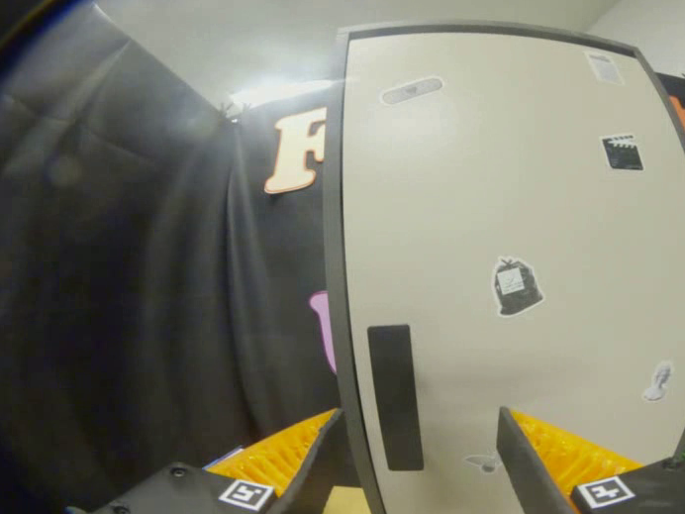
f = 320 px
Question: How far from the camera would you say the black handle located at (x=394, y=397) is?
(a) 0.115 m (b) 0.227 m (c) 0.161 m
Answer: b

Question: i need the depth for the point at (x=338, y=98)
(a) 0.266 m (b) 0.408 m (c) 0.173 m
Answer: a

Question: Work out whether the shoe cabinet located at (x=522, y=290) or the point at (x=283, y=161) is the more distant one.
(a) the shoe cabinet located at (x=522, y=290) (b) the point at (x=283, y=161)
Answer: b

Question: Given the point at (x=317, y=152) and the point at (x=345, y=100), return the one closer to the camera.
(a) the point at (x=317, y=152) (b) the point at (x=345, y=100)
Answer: b

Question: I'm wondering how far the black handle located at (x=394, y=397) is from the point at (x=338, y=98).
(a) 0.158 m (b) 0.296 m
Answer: b

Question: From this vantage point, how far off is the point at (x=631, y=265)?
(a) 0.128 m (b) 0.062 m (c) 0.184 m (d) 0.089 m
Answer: c

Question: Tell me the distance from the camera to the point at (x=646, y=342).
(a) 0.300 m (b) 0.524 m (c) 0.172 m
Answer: c

